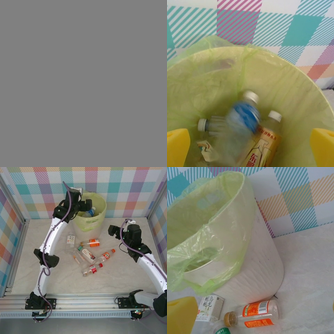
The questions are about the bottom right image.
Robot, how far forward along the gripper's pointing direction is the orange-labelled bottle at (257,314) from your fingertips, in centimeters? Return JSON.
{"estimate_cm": 16.2}
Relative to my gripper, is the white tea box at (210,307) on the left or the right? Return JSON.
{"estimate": "left"}
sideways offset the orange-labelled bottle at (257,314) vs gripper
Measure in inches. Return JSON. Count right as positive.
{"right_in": -0.6}
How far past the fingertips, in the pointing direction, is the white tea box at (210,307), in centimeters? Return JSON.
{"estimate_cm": 23.2}
